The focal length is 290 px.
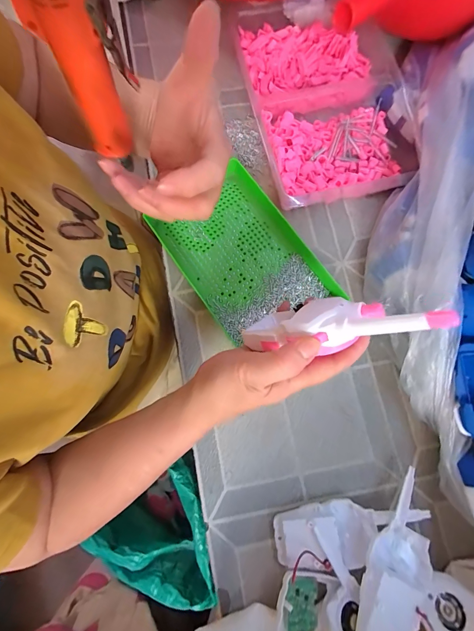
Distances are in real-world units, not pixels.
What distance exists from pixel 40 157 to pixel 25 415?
0.196m

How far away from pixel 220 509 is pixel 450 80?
0.587 meters

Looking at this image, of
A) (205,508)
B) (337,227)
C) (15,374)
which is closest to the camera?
(15,374)

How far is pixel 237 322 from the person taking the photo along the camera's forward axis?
36.2cm

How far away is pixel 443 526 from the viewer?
346mm

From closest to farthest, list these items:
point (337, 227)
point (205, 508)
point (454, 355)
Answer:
point (454, 355), point (205, 508), point (337, 227)

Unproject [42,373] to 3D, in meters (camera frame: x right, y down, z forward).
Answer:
(-0.141, 0.042, 0.204)

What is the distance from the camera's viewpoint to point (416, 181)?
13.71 inches

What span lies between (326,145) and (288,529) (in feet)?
1.612

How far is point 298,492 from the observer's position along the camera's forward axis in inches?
13.59

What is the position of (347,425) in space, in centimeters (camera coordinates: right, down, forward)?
(13.3, 13.3, 35.7)

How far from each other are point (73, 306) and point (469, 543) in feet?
1.591

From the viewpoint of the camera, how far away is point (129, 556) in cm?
65.4

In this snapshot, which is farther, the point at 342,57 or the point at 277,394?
the point at 342,57

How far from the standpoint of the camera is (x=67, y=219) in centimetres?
23.0

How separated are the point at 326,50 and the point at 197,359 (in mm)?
496

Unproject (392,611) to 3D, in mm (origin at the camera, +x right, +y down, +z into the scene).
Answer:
(148, 281, 289)

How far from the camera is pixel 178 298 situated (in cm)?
37.7

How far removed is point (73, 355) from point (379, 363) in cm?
34.8

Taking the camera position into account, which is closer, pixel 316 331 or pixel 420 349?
pixel 316 331

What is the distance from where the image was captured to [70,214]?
0.233 m

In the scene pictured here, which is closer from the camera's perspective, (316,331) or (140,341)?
(316,331)

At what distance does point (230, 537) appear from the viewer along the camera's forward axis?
0.337m
